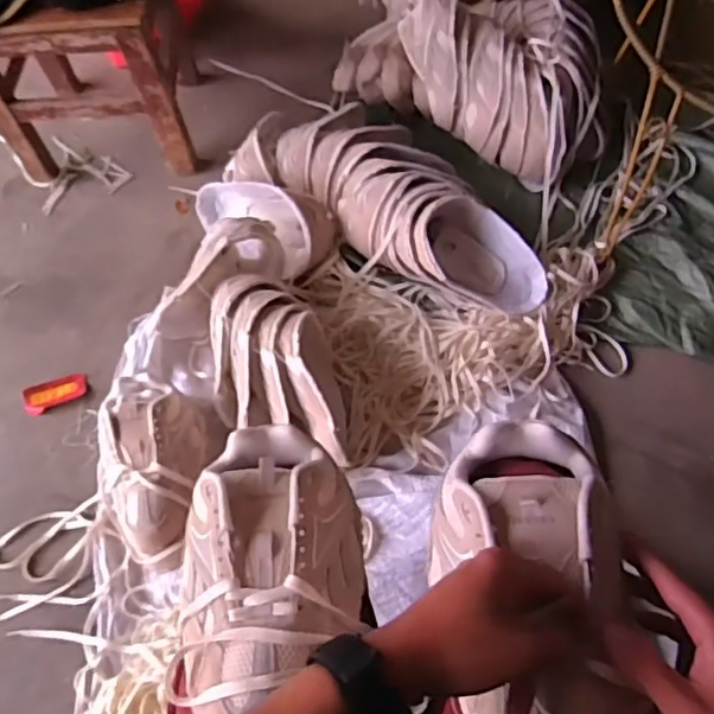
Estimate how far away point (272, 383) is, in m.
0.943
